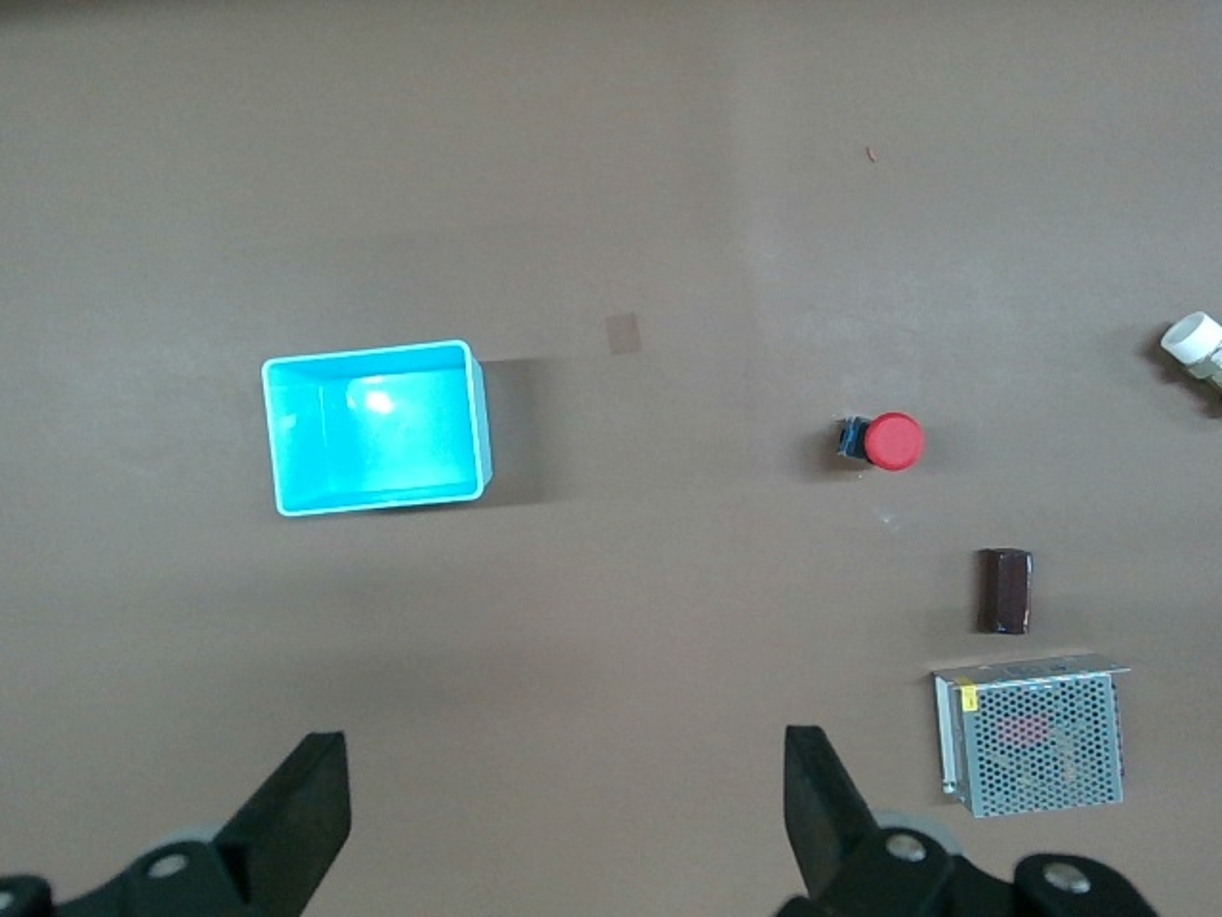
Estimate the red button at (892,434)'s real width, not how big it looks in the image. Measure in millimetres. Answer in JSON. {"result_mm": 38}
